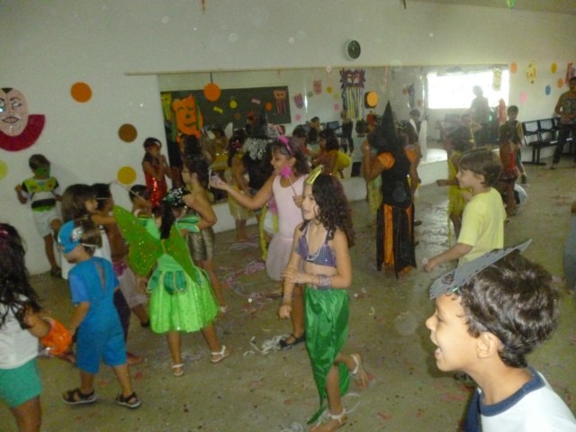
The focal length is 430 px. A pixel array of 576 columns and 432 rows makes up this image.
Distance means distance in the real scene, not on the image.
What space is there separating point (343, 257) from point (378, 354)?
1407 millimetres

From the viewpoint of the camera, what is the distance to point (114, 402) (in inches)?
116

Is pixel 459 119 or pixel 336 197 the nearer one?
pixel 336 197

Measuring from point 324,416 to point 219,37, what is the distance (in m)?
5.66

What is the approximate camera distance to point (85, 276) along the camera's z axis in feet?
7.99

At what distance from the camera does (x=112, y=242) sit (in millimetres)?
3434

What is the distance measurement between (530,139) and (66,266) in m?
12.0

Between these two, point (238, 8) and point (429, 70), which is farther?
point (429, 70)

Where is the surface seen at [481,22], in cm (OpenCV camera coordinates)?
(447, -447, 984)

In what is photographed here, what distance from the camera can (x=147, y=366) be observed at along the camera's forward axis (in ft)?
11.1

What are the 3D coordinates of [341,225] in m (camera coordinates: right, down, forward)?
(0.29, 0.05, 2.27)

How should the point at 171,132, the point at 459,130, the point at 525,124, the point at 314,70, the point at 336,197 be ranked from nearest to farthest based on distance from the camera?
the point at 336,197, the point at 459,130, the point at 171,132, the point at 314,70, the point at 525,124

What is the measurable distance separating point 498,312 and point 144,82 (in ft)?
19.7

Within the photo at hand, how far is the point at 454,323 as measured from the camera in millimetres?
1153

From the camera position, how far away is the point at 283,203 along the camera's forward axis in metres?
3.37

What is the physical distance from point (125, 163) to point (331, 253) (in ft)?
15.4

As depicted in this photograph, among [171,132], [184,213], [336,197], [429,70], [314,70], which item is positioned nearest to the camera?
[336,197]

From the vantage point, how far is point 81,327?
2564 mm

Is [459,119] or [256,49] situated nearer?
[256,49]

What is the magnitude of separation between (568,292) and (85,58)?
6174 mm

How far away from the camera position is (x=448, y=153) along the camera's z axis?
537cm

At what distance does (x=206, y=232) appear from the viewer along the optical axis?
3795 millimetres

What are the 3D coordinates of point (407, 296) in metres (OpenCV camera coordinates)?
(1.19, 0.80, 4.23)
